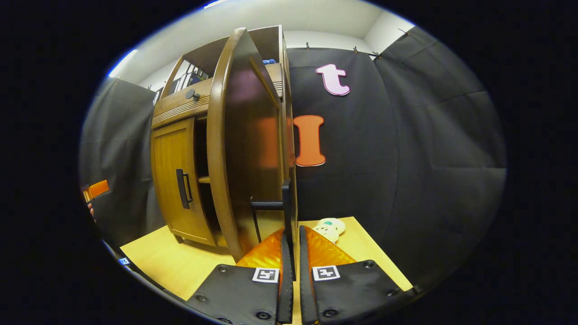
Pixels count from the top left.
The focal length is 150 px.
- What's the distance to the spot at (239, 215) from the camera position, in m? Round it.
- The depth is 0.12m.
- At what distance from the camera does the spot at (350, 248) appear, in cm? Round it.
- About 49cm from the camera.
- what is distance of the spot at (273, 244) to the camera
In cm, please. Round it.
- 10cm.
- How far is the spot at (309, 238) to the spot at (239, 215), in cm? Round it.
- approx 7cm
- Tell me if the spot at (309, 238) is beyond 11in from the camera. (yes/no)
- No
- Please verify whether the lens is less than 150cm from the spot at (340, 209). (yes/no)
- Yes
